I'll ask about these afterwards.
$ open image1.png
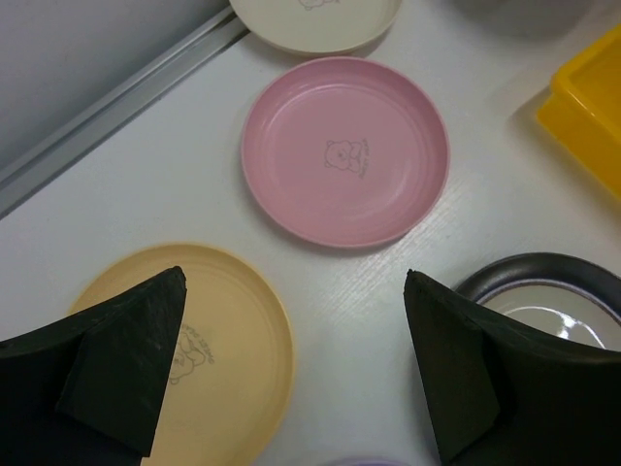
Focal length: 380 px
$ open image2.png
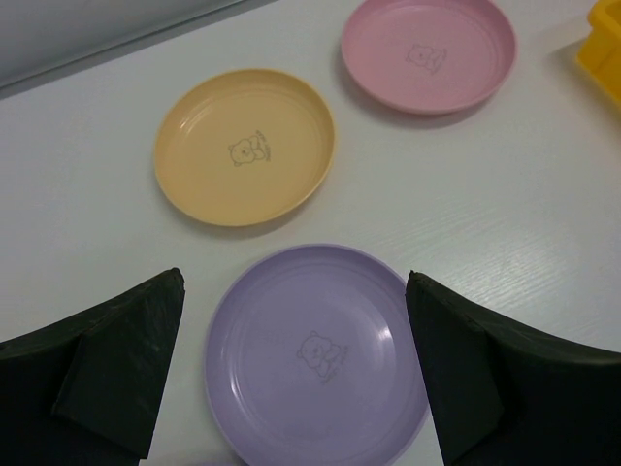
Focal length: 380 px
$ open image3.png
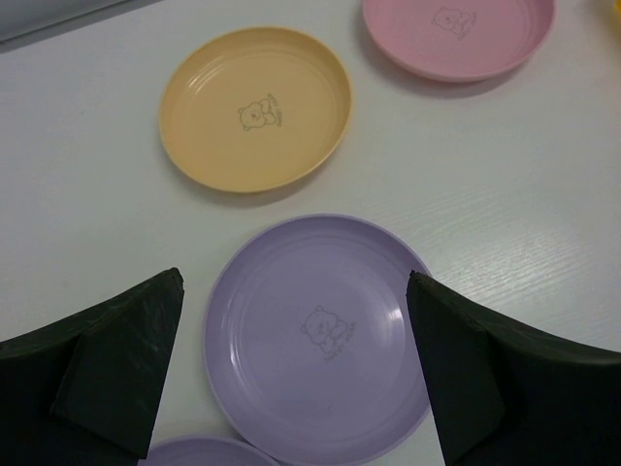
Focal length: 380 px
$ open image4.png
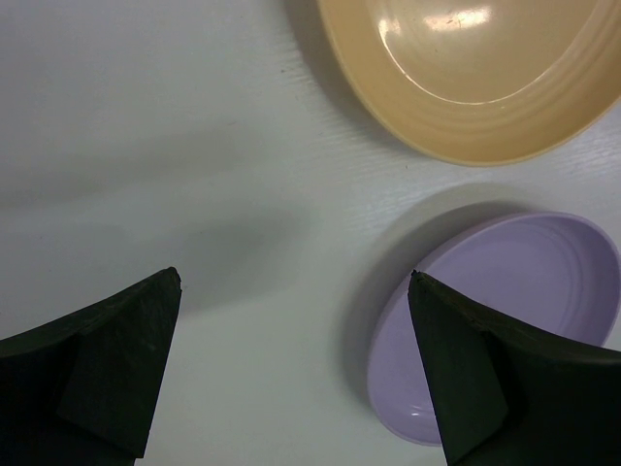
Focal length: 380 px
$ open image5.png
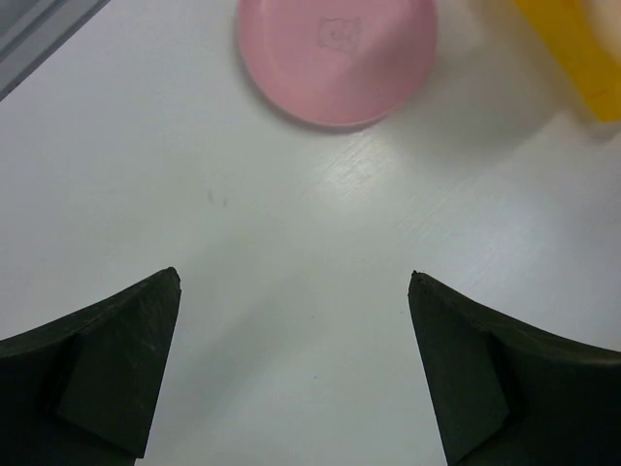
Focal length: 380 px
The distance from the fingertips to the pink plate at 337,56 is 31.8 centimetres.
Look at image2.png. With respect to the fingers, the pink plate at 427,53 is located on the right.
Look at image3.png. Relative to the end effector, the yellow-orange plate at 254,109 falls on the left.
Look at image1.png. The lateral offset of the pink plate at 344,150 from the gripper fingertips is 4.0 centimetres right.
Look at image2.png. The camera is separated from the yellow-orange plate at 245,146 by 42.6 centimetres.
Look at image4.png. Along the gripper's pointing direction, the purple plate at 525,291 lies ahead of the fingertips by 6.2 centimetres.
